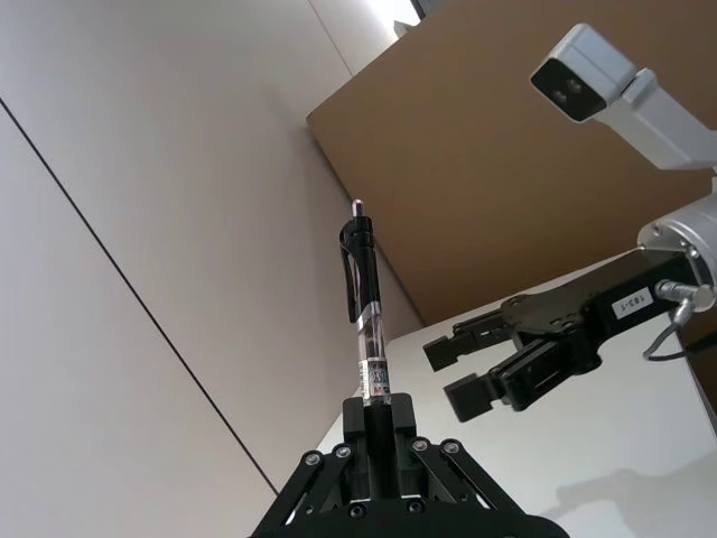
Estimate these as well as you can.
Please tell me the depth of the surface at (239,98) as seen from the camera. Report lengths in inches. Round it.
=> Looks like 32 in.
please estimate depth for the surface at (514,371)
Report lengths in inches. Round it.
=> Roughly 8 in from the viewpoint.
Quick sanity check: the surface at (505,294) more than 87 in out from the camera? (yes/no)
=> No.
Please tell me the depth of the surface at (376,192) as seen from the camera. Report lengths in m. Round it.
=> The camera is 0.95 m from the surface at (376,192).
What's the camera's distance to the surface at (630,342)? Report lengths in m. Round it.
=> It's roughly 0.55 m from the lens.
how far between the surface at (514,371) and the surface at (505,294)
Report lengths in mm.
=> Straight line: 739 mm.
